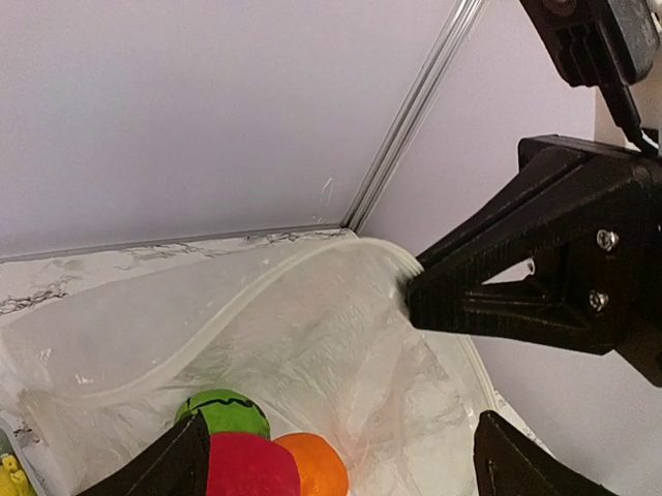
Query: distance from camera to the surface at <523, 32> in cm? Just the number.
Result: 44.3
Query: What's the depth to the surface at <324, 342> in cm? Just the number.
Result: 43.8
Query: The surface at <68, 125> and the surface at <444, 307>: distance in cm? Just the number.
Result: 42.1
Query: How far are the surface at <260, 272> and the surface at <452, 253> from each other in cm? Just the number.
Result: 43.6
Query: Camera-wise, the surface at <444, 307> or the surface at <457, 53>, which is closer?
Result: surface at <444, 307>
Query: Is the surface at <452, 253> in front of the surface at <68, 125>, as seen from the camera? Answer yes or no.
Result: Yes.
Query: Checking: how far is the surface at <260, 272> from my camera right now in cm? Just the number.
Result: 50.4
